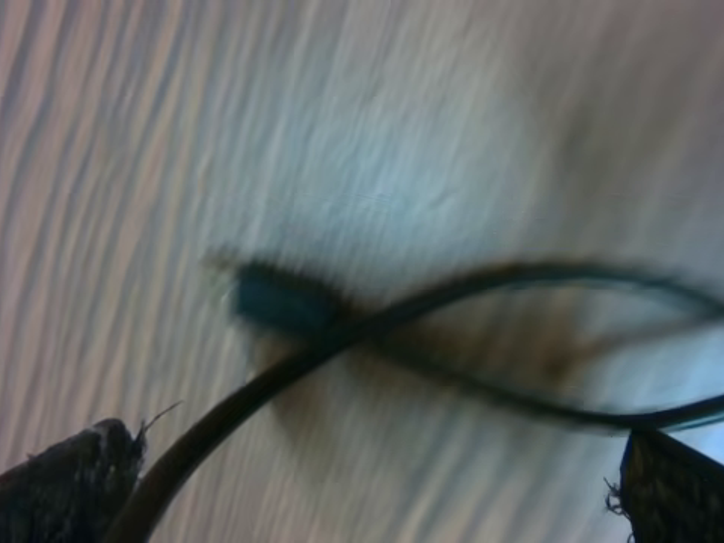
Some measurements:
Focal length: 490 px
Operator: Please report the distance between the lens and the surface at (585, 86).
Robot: About 10.5 centimetres.
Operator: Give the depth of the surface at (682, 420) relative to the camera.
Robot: It's roughly 11.1 centimetres from the lens.
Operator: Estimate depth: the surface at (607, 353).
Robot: Roughly 11.3 centimetres from the viewpoint.
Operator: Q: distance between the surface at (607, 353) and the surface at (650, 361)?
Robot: Around 1.0 centimetres, point to point.
